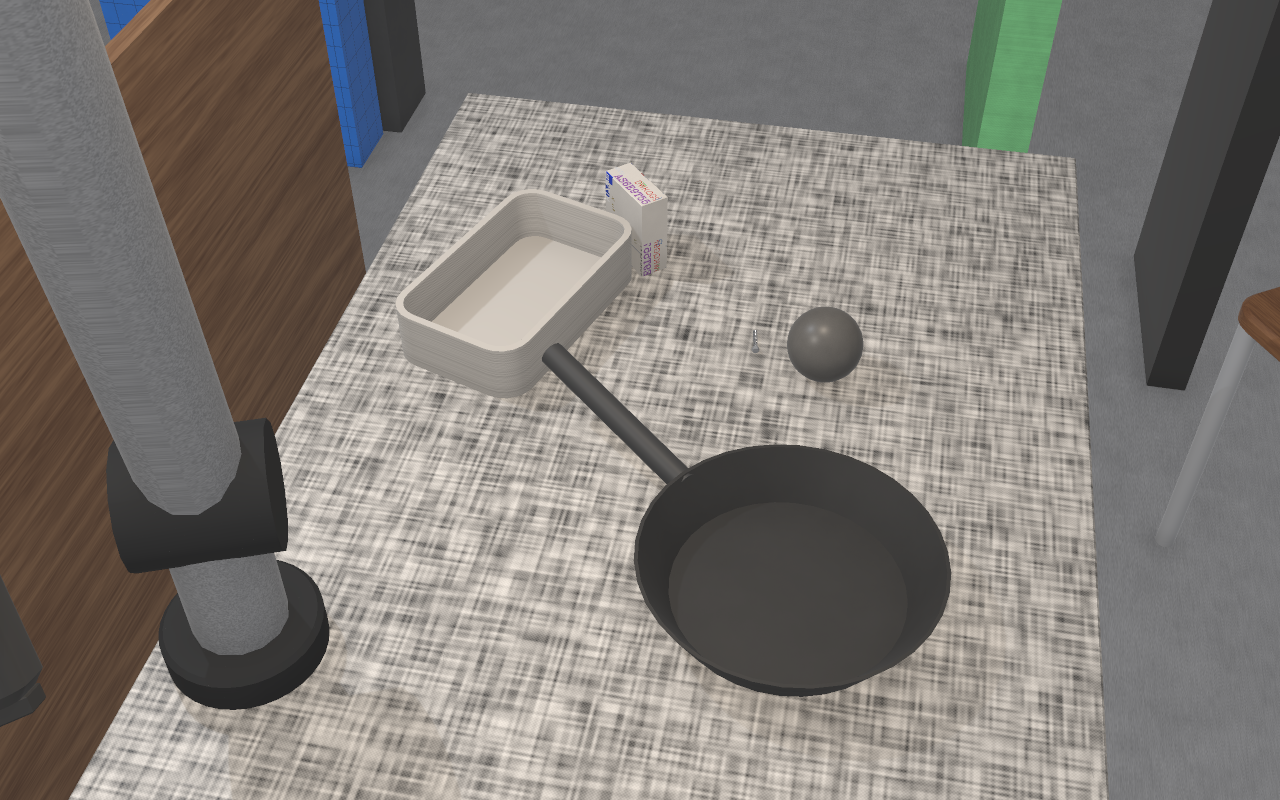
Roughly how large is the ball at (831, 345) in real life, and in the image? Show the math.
Actual size: about 6.7 cm
Edges: (787, 345), (863, 345)
Size in pixels = 863 - 787 = 76 px
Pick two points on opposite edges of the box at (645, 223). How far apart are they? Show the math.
Actual size: about 11.0 cm
Edges: (619, 166), (666, 267)
Size in pixels = sqrt((666 - 619)^2 + (267 - 166)^2) = 111 px
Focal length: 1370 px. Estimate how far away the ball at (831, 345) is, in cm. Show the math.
Distance from the camera = focal length * actual size / size in pixels = 1370 * 6.7 / 76 = 120.8 cm
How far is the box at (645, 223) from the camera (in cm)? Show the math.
Distance from the camera = focal length * actual size / size in pixels = 1370 * 11.0 / 111 = 135.8 cm
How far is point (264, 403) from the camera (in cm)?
159.1
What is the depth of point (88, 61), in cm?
61.7
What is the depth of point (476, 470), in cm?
116.6
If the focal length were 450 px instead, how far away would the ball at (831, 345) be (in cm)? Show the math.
Distance from the camera = focal length * actual size / size in pixels = 450 * 6.7 / 76 = 39.7 cm
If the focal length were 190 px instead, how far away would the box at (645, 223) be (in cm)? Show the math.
Distance from the camera = focal length * actual size / size in pixels = 190 * 11.0 / 111 = 18.8 cm
